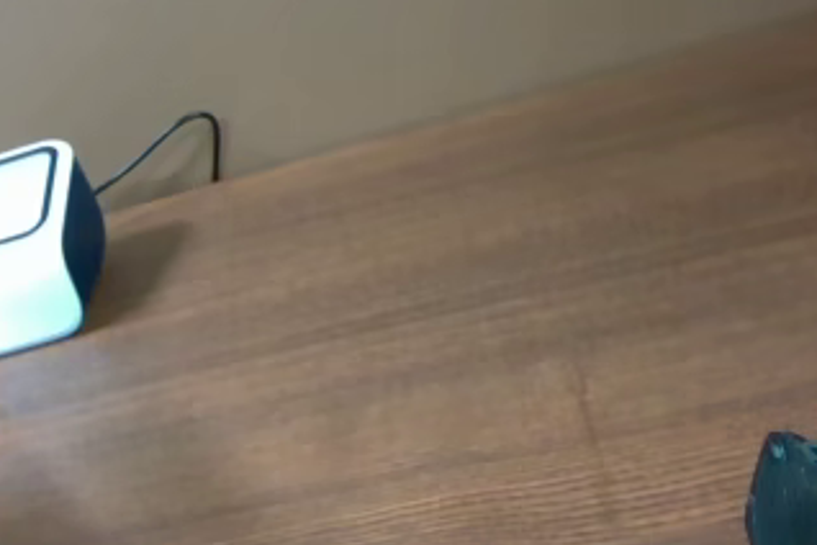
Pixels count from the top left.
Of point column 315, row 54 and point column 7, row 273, point column 7, row 273 is lower.
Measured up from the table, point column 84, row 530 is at 0 cm.
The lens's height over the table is 26 cm.
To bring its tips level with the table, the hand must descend 19 cm.
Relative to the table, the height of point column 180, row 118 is 6 cm.
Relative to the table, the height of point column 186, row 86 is 8 cm.
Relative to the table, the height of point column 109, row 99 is 9 cm.
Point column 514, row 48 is 4 cm above the table.
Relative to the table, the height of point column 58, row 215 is 7 cm.
